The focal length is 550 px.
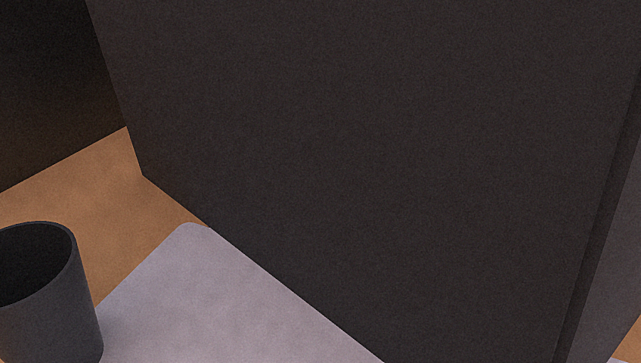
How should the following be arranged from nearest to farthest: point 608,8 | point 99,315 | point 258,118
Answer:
point 608,8, point 258,118, point 99,315

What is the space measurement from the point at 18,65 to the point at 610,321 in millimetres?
606

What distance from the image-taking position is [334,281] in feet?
1.368

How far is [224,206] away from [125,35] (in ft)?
0.568

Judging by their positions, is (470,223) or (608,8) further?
(470,223)

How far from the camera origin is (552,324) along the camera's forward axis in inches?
10.70

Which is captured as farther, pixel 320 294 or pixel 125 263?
pixel 125 263

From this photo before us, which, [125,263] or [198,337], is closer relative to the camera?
[198,337]

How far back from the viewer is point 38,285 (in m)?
0.438

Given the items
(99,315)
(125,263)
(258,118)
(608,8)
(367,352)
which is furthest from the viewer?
(125,263)

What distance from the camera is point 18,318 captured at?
35.6 centimetres

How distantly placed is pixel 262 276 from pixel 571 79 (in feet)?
1.151

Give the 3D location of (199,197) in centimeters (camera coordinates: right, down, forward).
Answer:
(-11.8, 1.5, 54.0)

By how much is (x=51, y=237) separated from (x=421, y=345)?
0.282 meters

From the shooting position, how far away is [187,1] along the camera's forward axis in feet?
1.255

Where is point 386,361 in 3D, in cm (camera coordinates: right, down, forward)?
(5.0, 13.5, 41.6)

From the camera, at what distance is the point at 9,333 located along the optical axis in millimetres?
362

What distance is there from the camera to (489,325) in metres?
0.307

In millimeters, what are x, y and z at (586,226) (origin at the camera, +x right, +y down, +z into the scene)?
(110, 19, 231)

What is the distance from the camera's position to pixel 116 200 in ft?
1.988

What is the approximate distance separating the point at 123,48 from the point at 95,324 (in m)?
0.244

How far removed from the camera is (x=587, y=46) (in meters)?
0.195

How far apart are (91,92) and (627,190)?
62.0cm
